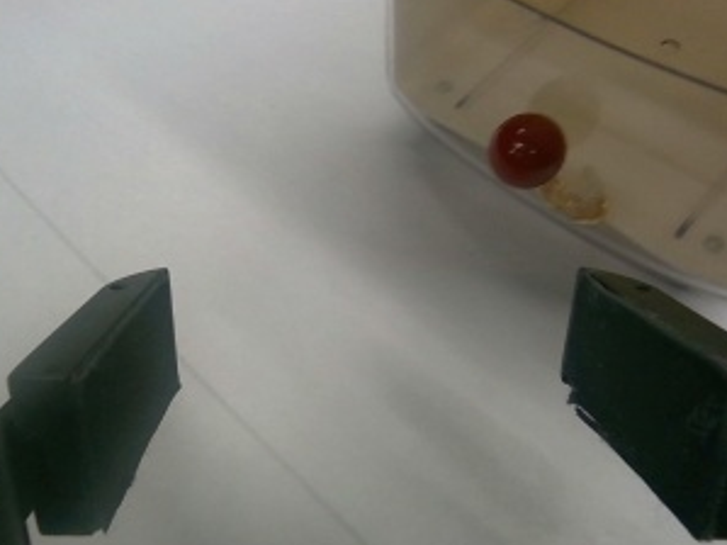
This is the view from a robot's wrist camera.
How far is the surface at 317,499 away from the surface at 497,329? Report lengths in centimetres.
Answer:
7.2 centimetres
Tell which is farther away: the surface at 526,203 or the surface at 567,451.
Answer:
The surface at 526,203
How far back from the lens is the surface at 497,329? Report lengths in centimetres.
Answer:
16.4 centimetres
Depth reading at the surface at 1,183? Report lengths in centimetres.
Answer:
20.1 centimetres
